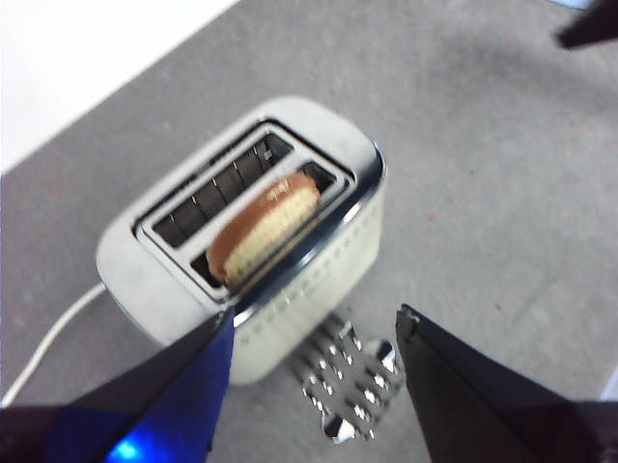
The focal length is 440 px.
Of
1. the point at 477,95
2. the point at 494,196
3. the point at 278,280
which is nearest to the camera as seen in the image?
the point at 278,280

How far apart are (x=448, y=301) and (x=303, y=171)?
235mm

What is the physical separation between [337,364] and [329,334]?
3.4 centimetres

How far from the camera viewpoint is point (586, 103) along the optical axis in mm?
616

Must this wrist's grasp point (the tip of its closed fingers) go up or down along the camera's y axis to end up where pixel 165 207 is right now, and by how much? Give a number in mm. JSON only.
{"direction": "up", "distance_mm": 48}

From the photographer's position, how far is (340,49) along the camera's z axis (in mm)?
717

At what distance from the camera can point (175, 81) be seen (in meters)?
0.71

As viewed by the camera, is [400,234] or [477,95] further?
[477,95]

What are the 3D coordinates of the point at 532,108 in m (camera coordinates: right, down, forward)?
(0.304, -0.175, 0.621)

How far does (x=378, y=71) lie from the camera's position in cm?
68.5

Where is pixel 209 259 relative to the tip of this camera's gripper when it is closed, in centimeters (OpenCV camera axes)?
(-7.7, -0.7, 18.2)

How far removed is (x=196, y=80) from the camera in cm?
70.7

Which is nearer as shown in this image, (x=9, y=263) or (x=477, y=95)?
(x=9, y=263)

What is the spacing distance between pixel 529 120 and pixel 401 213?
0.23 m

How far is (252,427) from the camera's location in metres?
0.46

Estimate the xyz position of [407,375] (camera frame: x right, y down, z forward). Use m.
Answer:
(0.025, 0.040, 0.121)

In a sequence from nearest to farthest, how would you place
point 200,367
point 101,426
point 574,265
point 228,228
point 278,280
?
point 101,426 → point 200,367 → point 228,228 → point 278,280 → point 574,265

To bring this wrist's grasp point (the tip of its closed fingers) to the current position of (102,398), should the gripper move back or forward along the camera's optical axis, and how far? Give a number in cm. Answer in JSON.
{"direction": "back", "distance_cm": 5.2}

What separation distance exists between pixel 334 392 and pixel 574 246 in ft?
1.07

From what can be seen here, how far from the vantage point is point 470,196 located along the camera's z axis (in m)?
0.56

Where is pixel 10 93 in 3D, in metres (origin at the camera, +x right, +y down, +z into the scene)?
(-0.417, -0.190, 0.598)

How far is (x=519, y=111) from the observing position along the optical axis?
2.038 ft

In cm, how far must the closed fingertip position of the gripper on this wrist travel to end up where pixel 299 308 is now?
26.8

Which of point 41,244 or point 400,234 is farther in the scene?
point 41,244

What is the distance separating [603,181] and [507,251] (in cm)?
16.3

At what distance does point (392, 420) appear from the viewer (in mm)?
449

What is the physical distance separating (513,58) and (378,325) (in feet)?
1.54
